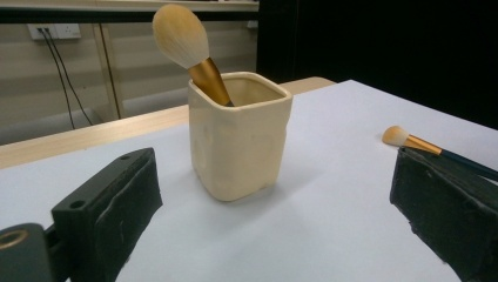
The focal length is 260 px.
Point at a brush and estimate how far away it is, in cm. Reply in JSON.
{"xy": [180, 37], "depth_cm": 20.5}
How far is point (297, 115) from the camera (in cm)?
45.1
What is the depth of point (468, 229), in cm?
6.5
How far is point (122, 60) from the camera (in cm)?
130.3
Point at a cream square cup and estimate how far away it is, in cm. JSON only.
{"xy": [237, 133], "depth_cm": 21.3}
